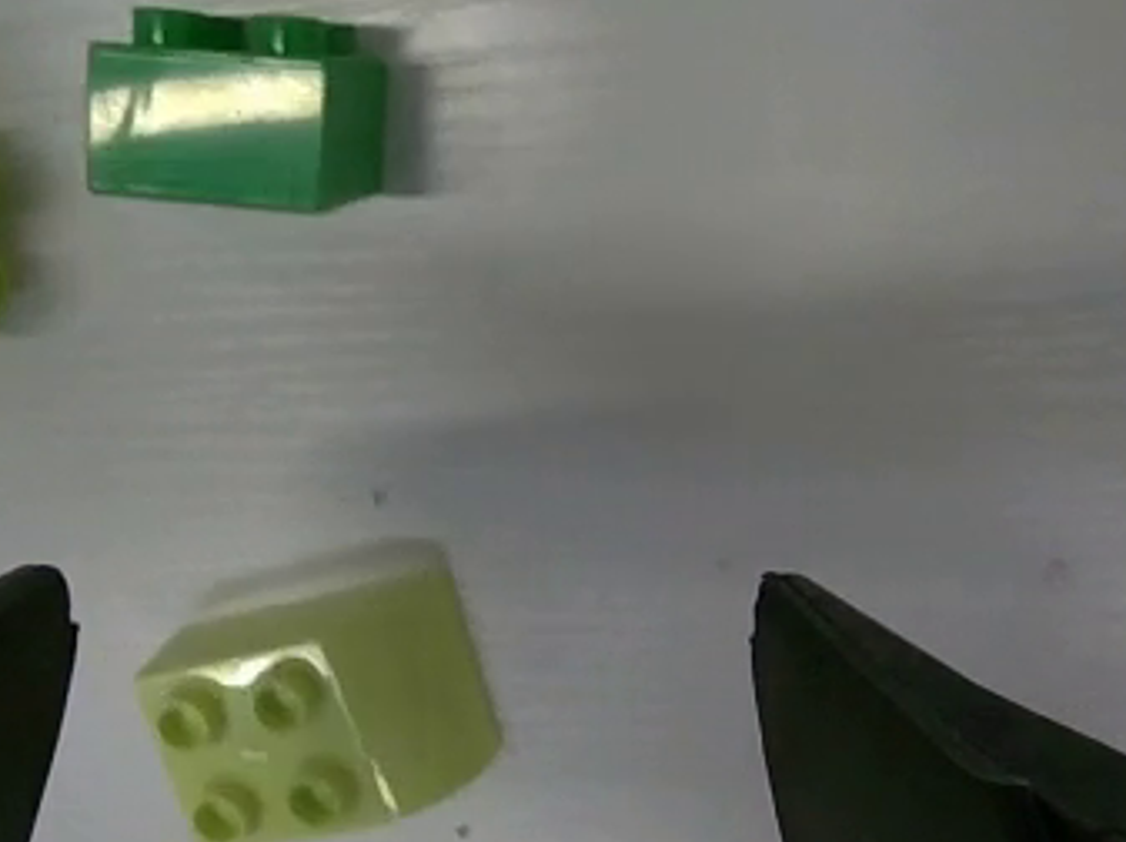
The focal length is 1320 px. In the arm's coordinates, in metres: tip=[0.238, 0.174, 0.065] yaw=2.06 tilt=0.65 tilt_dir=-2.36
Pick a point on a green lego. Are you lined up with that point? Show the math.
Green lego: at (262, 111)
Going straight down, the gripper lands at: (498, 474)
Gap right in the image ≈ -0.023 m
Gap up in the image ≈ 0.054 m
Image right, in the arm's axes = (cos(yaw), sin(yaw)) = (cos(2.06), sin(2.06)) = (-0.470, 0.883)
Image up, in the arm's axes = (-sin(yaw), cos(yaw)) = (-0.883, -0.470)
Move = gap right × image right + gap up × image up = -0.023 × (-0.470, 0.883) + 0.054 × (-0.883, -0.470) = (-0.037, -0.046) m
New position = tip + move = (0.238, 0.174) + (-0.037, -0.046) = (0.201, 0.128) m
Length of the move = √((-0.037)² + (-0.046)²) = 0.059 m
Lined up (within 0.02 m)? 0.059 ≥ 0.02, so no
